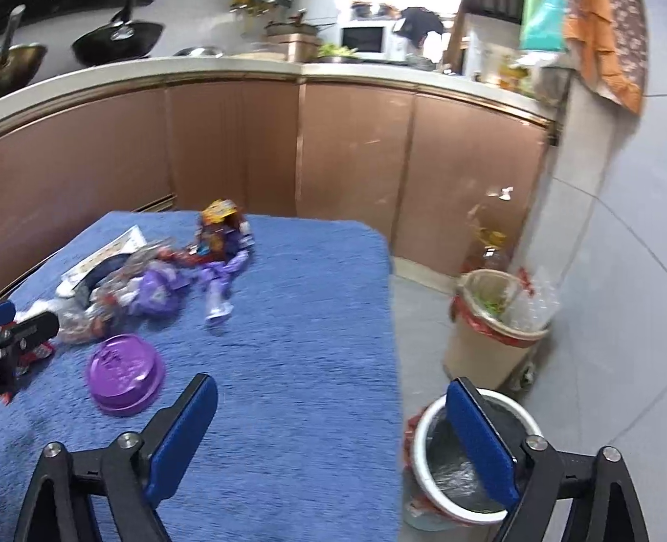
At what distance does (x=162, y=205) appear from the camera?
702 millimetres

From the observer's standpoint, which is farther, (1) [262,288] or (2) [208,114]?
(2) [208,114]

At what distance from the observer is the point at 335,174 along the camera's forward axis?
113.4 cm

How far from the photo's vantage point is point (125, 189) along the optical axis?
0.584m

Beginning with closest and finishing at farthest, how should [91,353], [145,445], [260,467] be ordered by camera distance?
[145,445] < [260,467] < [91,353]

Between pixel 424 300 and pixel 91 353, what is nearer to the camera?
pixel 91 353

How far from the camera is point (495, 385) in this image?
72.5 centimetres

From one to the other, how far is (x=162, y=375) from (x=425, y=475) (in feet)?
1.173

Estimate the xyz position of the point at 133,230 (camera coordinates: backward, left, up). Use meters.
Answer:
(-0.346, 0.272, 0.061)

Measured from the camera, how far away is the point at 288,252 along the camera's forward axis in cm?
40.8

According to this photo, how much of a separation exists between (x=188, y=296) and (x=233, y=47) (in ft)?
3.936

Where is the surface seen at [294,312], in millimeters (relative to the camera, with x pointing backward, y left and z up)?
(-311, 41, -43)

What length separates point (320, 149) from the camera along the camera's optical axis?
1108 mm

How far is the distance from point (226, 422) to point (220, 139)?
2.722 feet

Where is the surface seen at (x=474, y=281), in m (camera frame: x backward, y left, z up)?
(-0.755, -0.381, -0.022)

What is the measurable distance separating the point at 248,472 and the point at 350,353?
140 mm

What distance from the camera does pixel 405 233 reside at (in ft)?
3.635

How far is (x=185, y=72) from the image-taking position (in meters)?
0.586

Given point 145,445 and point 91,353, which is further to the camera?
point 91,353

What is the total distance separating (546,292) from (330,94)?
3.137 feet

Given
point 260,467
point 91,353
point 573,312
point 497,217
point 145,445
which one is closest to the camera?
point 145,445

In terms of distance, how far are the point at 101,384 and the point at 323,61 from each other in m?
1.464

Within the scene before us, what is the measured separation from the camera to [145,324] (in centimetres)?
27.4
